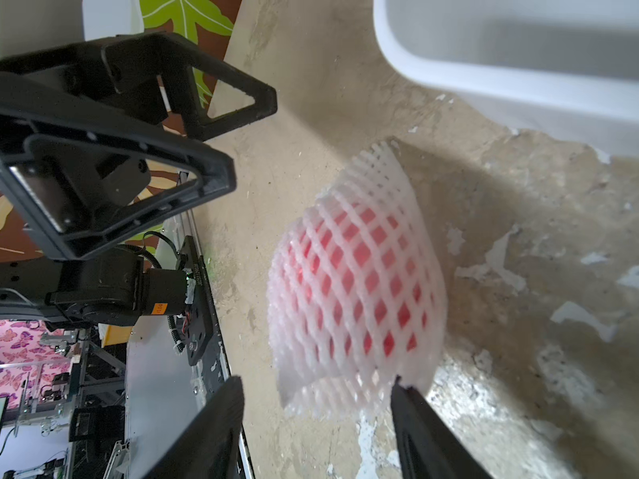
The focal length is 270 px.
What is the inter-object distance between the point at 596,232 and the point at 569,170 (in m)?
0.023

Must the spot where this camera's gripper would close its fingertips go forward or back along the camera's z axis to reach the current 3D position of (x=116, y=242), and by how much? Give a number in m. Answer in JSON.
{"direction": "forward", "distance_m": 0.023}

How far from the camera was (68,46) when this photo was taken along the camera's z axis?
0.440 feet

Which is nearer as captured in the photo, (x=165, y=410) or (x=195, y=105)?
(x=195, y=105)

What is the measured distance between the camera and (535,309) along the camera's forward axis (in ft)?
0.348

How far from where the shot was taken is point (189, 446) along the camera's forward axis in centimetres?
6.3

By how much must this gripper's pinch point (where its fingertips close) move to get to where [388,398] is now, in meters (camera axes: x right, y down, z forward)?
(0.026, 0.003, 0.002)

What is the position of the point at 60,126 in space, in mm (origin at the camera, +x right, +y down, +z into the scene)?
(-89, -36, 90)

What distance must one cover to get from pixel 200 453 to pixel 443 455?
0.056m

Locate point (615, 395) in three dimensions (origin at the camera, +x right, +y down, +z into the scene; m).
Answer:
(0.095, 0.047, 0.088)

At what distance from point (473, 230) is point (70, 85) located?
0.204m

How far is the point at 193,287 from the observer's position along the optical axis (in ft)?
1.285

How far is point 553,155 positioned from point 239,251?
0.287m

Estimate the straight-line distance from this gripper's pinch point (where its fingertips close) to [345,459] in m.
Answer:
0.103

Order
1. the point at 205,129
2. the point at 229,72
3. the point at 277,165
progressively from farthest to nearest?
the point at 277,165 → the point at 205,129 → the point at 229,72

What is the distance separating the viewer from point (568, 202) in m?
0.103

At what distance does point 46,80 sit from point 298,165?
164 mm

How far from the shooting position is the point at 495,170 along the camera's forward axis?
0.123 metres

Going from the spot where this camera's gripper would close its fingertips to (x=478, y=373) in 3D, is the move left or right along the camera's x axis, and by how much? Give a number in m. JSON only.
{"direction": "right", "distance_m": 0.070}

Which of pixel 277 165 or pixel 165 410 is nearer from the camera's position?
pixel 277 165

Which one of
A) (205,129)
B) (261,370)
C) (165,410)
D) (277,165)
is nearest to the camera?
(205,129)

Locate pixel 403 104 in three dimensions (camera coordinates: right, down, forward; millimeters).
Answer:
(51, -77, 166)

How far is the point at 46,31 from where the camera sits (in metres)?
0.128

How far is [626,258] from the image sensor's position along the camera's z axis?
0.090 metres

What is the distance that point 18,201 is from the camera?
0.097m

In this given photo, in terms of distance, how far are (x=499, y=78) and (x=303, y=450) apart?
0.738 feet

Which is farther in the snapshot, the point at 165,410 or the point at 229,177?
the point at 165,410
